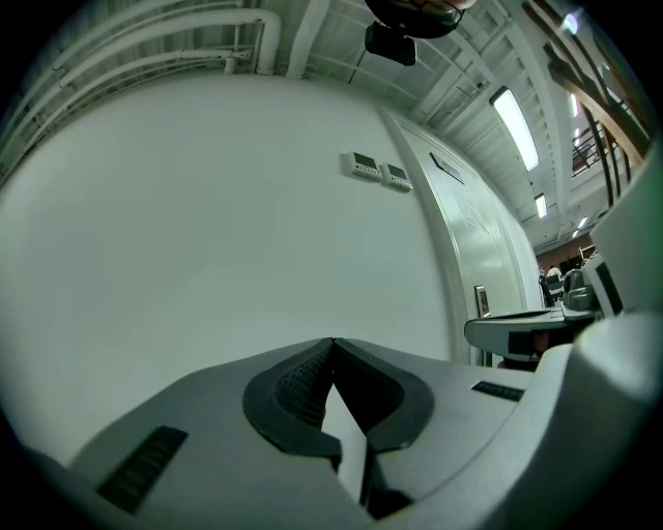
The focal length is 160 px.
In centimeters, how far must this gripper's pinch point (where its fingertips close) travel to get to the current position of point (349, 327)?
14.7

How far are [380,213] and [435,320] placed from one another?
0.285 metres

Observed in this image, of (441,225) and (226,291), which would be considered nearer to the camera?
(226,291)

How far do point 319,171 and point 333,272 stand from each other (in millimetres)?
243

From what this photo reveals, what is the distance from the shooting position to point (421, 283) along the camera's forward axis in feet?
1.090

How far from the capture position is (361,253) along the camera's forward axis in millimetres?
298

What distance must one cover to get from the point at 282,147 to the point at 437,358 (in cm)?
62.5

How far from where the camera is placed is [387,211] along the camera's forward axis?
14.45 inches

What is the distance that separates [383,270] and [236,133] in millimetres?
497

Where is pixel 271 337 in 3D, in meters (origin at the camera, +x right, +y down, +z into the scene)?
(-0.086, 0.108, 0.203)

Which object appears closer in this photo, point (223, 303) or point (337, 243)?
point (223, 303)

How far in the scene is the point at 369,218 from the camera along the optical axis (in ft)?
1.103

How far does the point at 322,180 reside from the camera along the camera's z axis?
0.327m

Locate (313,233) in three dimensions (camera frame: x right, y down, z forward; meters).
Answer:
(-0.034, -0.053, 0.277)

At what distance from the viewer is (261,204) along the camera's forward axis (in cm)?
26.0

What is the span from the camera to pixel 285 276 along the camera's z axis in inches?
9.31

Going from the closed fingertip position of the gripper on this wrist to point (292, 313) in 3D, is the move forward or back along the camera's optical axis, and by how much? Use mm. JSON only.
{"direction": "forward", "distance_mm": 114}

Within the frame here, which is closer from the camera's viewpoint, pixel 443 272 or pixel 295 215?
pixel 295 215

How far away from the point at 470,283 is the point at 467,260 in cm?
8.7

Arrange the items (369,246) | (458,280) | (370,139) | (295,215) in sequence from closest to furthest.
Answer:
(295,215) < (369,246) < (458,280) < (370,139)

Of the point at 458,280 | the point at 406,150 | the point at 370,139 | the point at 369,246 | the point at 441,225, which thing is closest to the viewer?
the point at 369,246

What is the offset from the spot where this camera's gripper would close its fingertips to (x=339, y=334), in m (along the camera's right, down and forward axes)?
(0.003, 0.062, 0.126)

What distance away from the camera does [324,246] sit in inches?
10.88

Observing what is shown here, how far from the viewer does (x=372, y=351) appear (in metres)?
0.082

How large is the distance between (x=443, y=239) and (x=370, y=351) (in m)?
0.457

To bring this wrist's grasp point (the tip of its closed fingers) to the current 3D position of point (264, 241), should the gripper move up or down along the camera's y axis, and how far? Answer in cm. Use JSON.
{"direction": "up", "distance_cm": 8.8}

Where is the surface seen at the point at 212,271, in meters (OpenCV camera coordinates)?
(-0.180, 0.014, 0.202)
